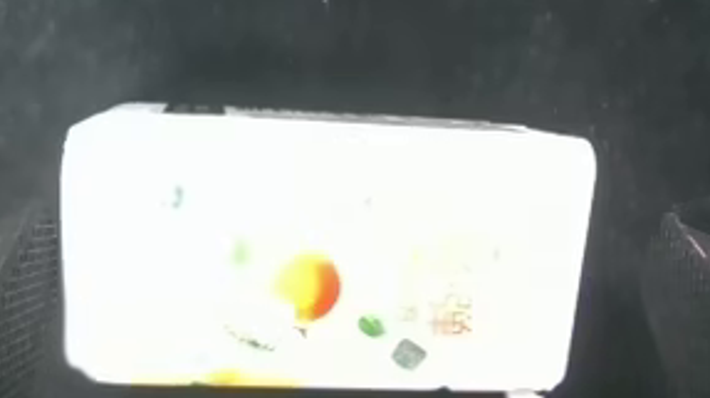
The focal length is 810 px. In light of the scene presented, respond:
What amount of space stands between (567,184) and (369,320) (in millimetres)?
36

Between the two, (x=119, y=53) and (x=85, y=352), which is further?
(x=119, y=53)

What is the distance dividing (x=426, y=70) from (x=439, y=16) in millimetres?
10

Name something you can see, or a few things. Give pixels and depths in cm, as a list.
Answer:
- small white carton (332, 253): 11.9 cm

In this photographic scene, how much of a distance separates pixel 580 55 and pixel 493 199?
0.055 metres

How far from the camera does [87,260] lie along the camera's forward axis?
115 millimetres

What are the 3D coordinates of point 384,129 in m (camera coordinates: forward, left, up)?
(0.122, -0.004, 0.010)

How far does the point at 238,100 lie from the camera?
154 mm

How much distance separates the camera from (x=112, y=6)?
0.147m

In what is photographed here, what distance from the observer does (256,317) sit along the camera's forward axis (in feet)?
0.391

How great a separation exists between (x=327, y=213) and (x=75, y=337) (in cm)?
4.2

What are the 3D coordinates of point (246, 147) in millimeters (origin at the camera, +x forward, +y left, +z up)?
(116, 16, 7)

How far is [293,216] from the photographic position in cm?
11.8

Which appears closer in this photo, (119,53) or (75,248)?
(75,248)

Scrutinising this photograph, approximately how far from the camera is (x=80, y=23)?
0.481ft

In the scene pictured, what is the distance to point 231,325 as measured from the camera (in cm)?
11.9

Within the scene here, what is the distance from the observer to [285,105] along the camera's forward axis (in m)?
0.155
